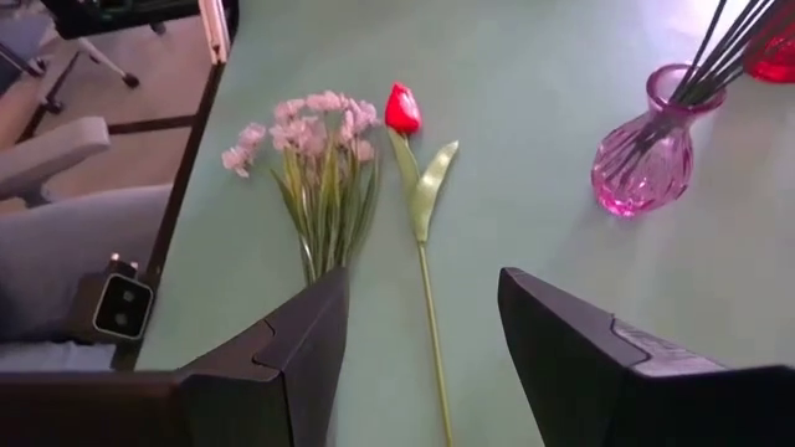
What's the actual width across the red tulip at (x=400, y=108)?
3.0 cm
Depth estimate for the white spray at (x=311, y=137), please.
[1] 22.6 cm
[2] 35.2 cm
2
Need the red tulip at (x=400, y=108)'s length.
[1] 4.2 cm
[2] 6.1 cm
1
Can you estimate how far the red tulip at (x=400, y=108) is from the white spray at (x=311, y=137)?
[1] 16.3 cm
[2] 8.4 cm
2
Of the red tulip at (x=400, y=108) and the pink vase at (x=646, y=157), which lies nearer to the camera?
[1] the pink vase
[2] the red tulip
1
